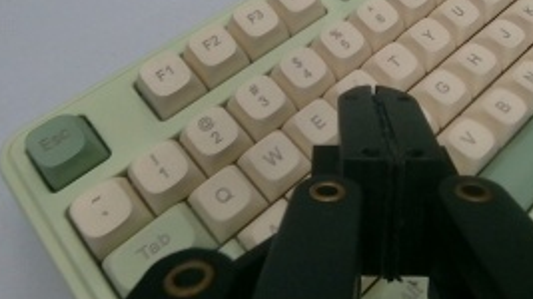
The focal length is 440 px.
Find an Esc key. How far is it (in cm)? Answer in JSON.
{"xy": [62, 150], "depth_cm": 12.9}
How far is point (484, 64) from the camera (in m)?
0.160
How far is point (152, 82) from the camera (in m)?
0.143
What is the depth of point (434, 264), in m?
0.073
